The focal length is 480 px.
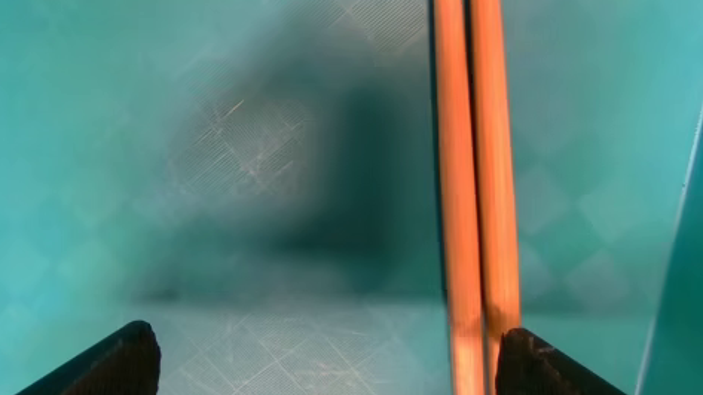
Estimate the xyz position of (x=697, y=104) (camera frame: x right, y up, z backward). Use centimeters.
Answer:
(7.3, 2.0, -10.3)

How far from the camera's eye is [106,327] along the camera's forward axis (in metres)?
0.114

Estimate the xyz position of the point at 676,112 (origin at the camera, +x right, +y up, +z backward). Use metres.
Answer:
(0.069, 0.018, -0.104)

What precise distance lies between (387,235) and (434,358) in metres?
0.032

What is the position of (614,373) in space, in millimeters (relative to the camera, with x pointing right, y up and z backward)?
(61, -41, -116)

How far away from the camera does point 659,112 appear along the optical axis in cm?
10.4

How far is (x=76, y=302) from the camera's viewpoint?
0.369ft

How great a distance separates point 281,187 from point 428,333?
4.8cm

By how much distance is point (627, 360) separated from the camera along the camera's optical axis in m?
0.115

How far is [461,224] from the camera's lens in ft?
0.342

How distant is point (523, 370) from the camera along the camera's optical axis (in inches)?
3.45

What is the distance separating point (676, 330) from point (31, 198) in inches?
5.81

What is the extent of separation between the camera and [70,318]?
4.46 inches

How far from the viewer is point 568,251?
110 millimetres

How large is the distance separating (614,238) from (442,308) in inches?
1.61

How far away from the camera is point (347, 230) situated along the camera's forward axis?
0.110m

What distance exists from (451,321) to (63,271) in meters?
0.091
